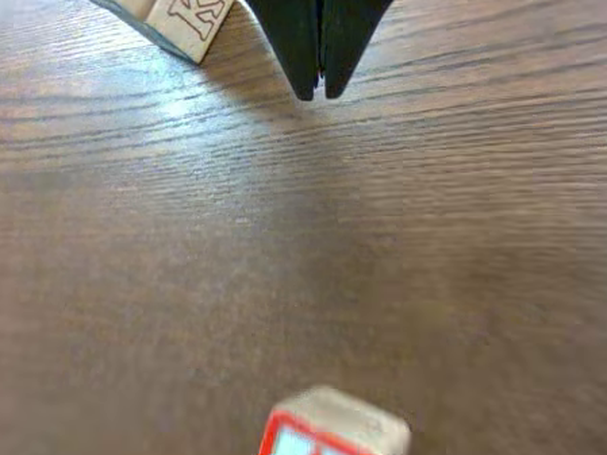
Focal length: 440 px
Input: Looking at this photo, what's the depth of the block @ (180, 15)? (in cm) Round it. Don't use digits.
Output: sixteen centimetres
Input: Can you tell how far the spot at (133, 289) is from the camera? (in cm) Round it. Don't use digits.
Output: seventeen centimetres
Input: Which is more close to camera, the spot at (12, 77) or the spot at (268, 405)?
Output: the spot at (268, 405)
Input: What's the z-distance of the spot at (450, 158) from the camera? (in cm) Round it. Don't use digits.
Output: thirteen centimetres
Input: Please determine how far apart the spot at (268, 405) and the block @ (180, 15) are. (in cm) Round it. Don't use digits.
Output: fourteen centimetres
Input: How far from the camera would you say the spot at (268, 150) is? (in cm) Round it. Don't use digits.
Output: sixteen centimetres
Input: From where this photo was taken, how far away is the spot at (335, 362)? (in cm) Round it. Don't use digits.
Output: fourteen centimetres
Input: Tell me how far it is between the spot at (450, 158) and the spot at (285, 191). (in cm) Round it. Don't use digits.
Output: six centimetres
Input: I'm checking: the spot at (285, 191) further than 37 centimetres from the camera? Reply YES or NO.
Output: NO
